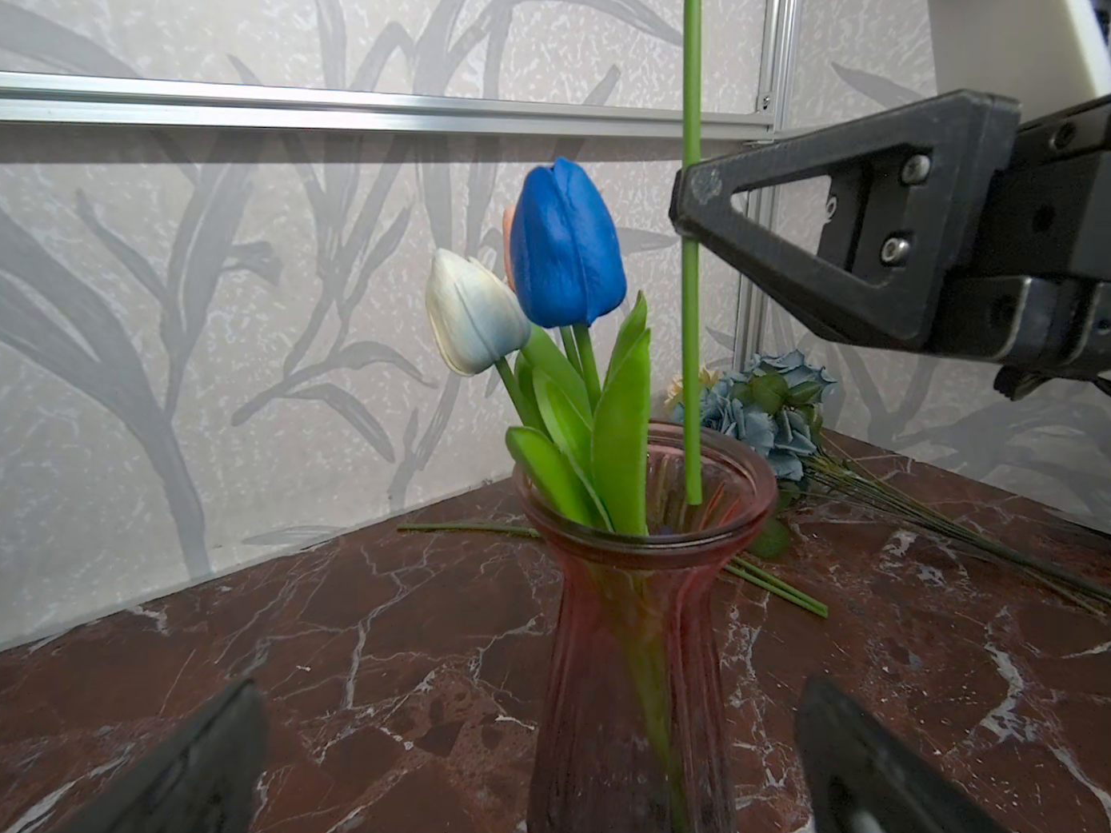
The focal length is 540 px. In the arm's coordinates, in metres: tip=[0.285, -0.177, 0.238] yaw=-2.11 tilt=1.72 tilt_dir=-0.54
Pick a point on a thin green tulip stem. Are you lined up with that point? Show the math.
Thin green tulip stem: pixel (582, 337)
Where the gripper would land, going straight down: below the image
Gap right in the image ≈ 0.017 m
Gap up in the image ≈ 0.080 m
Image right, in the arm's axes = (cos(yaw), sin(yaw)) = (cos(-2.11), sin(-2.11)) = (-0.513, -0.858)
Image up, in the arm's axes = (-sin(yaw), cos(yaw)) = (0.858, -0.513)
Move = gap right × image right + gap up × image up = 0.017 × (-0.513, -0.858) + 0.080 × (0.858, -0.513) = (0.060, -0.056) m
Goal = tip + move = (0.285, -0.177) + (0.060, -0.056) = (0.345, -0.233) m
Length of the move = √(0.060² + (-0.056)²) = 0.082 m
Lined up (within 0.02 m)? 0.082 ≥ 0.02, so no
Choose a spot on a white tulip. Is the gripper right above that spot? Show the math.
White tulip: pixel (481, 328)
Where the gripper would land, going straight down: below the image
Gap right in the image ≈ -0.015 m
Gap up in the image ≈ 0.115 m
Image right, in the arm's axes = (cos(yaw), sin(yaw)) = (cos(-2.11), sin(-2.11)) = (-0.513, -0.858)
Image up, in the arm's axes = (-sin(yaw), cos(yaw)) = (0.858, -0.513)
Move = gap right × image right + gap up × image up = -0.015 × (-0.513, -0.858) + 0.115 × (0.858, -0.513) = (0.106, -0.046) m
Goal = tip + move = (0.285, -0.177) + (0.106, -0.046) = (0.391, -0.223) m
Length of the move = √(0.106² + (-0.046)²) = 0.116 m
Lined up (within 0.02 m)? 0.116 ≥ 0.02, so no
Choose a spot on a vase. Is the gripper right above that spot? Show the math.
Vase: pixel (630, 807)
Where the gripper would land, going straight down: below the image
Gap right in the image ≈ 0.036 m
Gap up in the image ≈ 0.087 m
Image right, in the arm's axes = (cos(yaw), sin(yaw)) = (cos(-2.11), sin(-2.11)) = (-0.513, -0.858)
Image up, in the arm's axes = (-sin(yaw), cos(yaw)) = (0.858, -0.513)
Move = gap right × image right + gap up × image up = 0.036 × (-0.513, -0.858) + 0.087 × (0.858, -0.513) = (0.056, -0.076) m
Goal = tip + move = (0.285, -0.177) + (0.056, -0.076) = (0.341, -0.253) m
Length of the move = √(0.056² + (-0.076)²) = 0.094 m
Lined up (within 0.02 m)? 0.094 ≥ 0.02, so no
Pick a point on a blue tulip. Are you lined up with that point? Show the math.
Blue tulip: pixel (566, 257)
Where the gripper would land, going straight down: below the image
Gap right in the image ≈ 0.013 m
Gap up in the image ≈ 0.065 m
Image right, in the arm's axes = (cos(yaw), sin(yaw)) = (cos(-2.11), sin(-2.11)) = (-0.513, -0.858)
Image up, in the arm's axes = (-sin(yaw), cos(yaw)) = (0.858, -0.513)
Move = gap right × image right + gap up × image up = 0.013 × (-0.513, -0.858) + 0.065 × (0.858, -0.513) = (0.049, -0.044) m
Goal = tip + move = (0.285, -0.177) + (0.049, -0.044) = (0.334, -0.221) m
Length of the move = √(0.049² + (-0.044)²) = 0.066 m
Lined up (within 0.02 m)? 0.066 ≥ 0.02, so no
